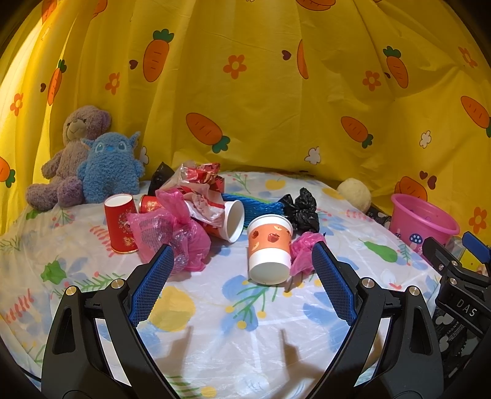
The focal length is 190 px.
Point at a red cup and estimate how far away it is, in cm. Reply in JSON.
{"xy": [120, 223], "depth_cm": 24.0}
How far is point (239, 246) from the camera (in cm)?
30.7
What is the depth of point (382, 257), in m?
0.273
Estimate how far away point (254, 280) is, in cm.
23.0
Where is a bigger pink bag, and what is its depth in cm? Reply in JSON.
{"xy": [172, 233], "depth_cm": 22.6}
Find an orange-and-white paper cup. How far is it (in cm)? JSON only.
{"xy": [270, 247], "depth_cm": 22.4}
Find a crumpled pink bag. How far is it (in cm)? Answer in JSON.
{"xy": [304, 252], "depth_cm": 21.8}
